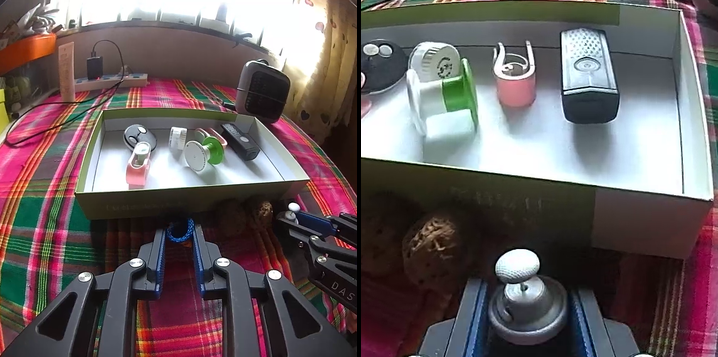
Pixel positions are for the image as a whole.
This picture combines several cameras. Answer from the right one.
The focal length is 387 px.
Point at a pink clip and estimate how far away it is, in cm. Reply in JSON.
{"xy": [516, 75], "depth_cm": 20.7}
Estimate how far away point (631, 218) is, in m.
0.122
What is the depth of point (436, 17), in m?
0.238
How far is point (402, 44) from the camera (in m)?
0.260
